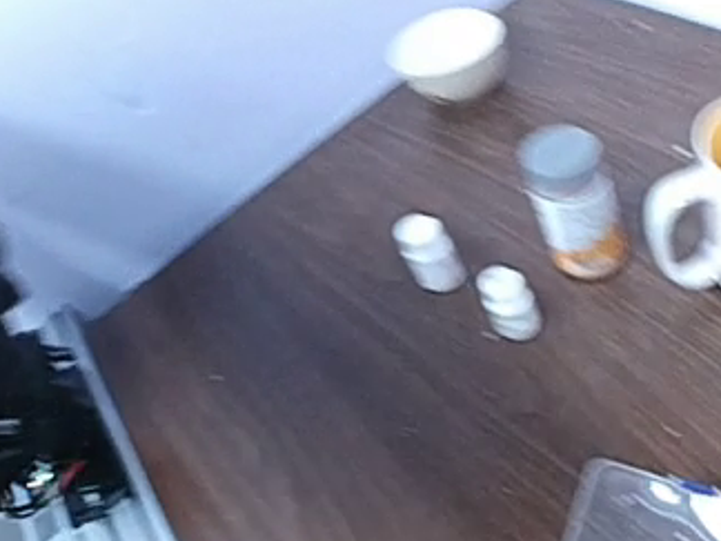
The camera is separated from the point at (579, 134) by 51 cm.
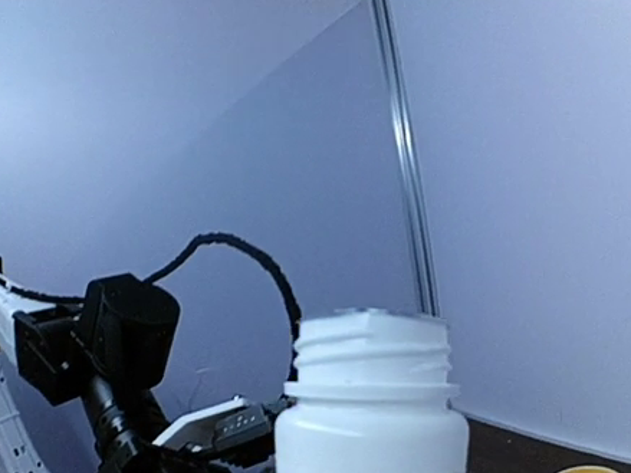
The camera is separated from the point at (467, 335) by 91 cm.
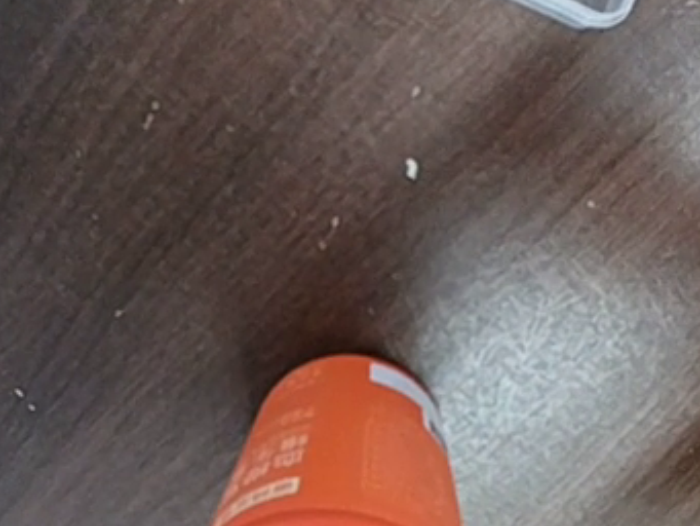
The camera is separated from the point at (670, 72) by 17 cm.
